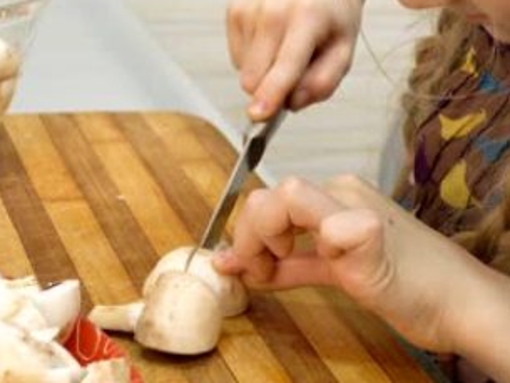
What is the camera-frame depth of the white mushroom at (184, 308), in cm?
75.4
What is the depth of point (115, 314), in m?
0.78
